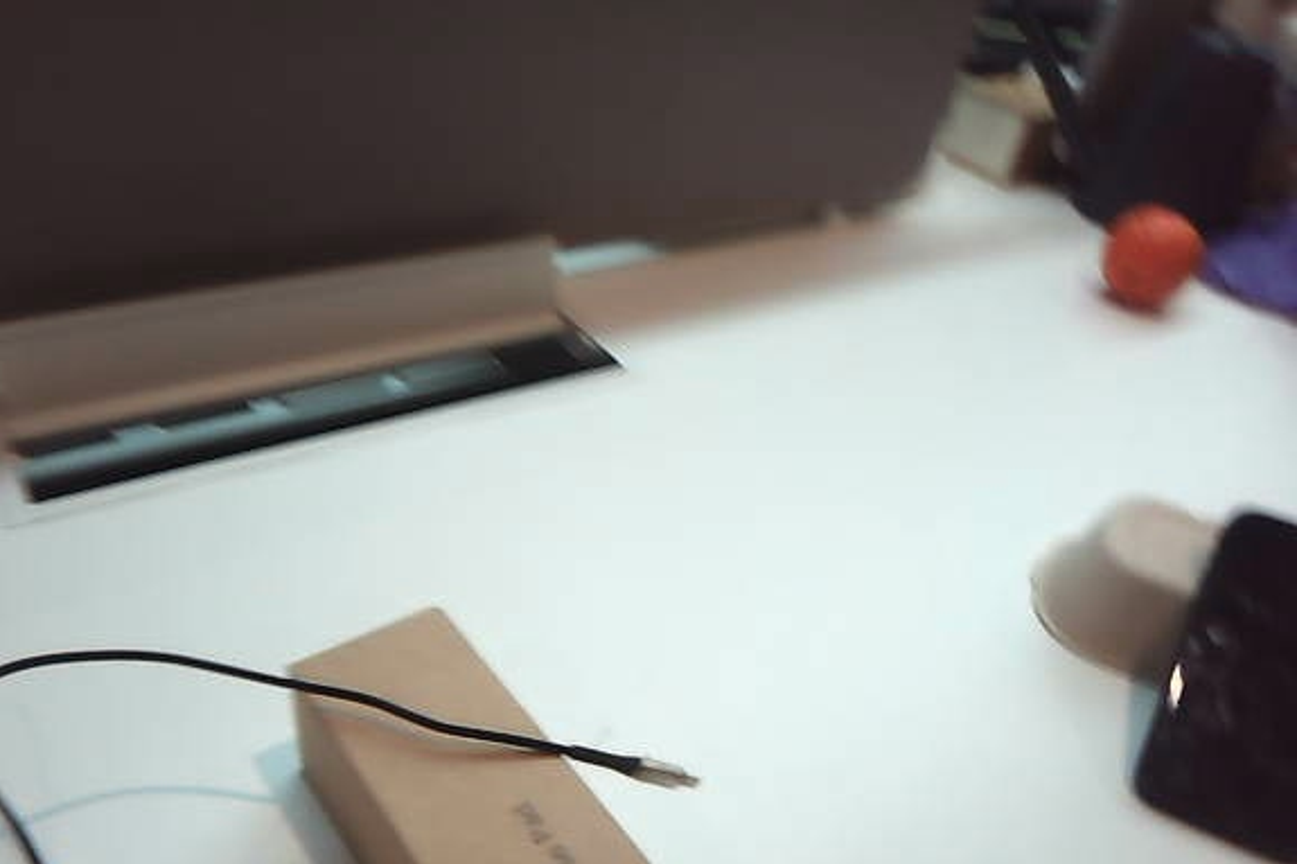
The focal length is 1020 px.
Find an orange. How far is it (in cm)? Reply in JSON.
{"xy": [1153, 247], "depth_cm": 83.9}
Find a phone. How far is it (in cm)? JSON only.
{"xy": [1219, 754], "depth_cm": 45.9}
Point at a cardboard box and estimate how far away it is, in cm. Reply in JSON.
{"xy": [456, 824], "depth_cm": 34.5}
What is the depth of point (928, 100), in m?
0.905
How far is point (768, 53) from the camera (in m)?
0.772
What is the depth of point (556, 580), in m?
0.540
